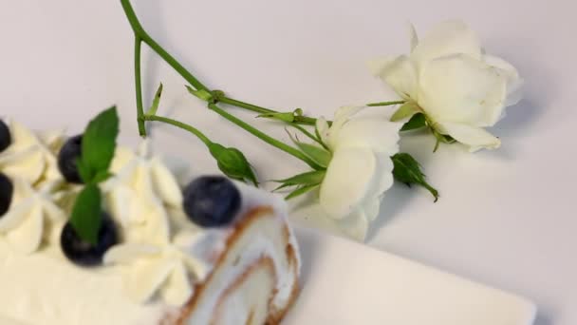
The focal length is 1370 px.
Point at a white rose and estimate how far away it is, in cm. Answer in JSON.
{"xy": [453, 84], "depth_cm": 43.6}
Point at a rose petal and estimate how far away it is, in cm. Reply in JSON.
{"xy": [462, 91], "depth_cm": 43.4}
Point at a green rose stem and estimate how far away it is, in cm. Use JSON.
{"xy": [264, 136], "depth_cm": 43.1}
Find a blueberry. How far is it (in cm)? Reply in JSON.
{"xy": [85, 248], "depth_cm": 34.3}
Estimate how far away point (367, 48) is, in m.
0.514
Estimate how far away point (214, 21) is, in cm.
52.6
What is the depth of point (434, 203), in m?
0.443
